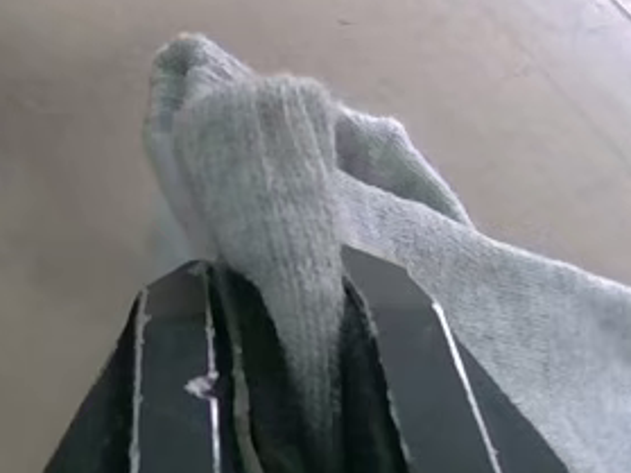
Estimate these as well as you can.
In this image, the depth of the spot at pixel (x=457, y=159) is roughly 223 mm.
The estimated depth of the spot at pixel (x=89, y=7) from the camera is 241 mm.
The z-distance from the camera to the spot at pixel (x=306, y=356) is 76 mm.
